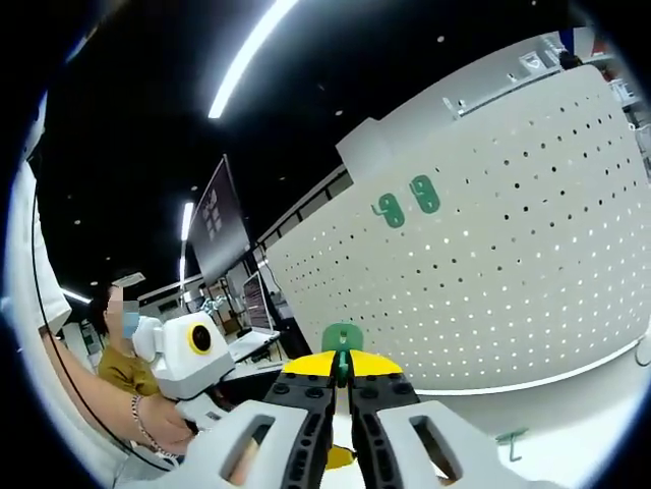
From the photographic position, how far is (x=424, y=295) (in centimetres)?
26.4

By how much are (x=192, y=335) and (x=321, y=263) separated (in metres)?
0.264

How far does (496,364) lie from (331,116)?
2.899m

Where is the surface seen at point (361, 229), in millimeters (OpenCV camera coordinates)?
(34, -29, 303)

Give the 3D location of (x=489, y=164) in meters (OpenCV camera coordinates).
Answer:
(0.159, -0.089, 0.171)

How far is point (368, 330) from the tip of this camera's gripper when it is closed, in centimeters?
24.4

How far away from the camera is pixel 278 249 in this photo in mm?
462

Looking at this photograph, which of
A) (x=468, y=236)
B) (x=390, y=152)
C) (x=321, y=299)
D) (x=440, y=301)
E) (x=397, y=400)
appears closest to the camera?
(x=397, y=400)

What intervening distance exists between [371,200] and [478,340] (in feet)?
0.792

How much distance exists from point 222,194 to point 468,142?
2.466ft

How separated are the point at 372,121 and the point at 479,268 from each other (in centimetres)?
300.1

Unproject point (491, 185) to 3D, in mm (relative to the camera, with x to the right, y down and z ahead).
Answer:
(162, -67, 176)

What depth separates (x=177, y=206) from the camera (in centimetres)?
261.3

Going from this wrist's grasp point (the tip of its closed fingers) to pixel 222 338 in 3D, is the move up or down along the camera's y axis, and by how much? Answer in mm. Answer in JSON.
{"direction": "down", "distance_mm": 29}

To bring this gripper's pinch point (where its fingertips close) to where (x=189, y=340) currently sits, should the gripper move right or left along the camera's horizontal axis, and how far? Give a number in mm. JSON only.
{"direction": "left", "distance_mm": 129}

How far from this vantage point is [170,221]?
2.825 m

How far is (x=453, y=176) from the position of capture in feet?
0.663

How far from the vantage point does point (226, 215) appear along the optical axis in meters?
0.678

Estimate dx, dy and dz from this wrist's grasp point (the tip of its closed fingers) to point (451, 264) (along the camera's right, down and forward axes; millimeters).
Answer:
(124, -38, 103)

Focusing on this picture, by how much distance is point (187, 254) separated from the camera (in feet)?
13.069

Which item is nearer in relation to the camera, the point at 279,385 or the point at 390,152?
the point at 279,385

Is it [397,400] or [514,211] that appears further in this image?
[514,211]

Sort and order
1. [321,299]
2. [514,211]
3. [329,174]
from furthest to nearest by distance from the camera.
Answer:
[329,174], [321,299], [514,211]

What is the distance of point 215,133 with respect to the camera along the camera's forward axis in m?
1.874

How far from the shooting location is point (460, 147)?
7.31 inches

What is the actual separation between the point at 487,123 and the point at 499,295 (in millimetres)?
193
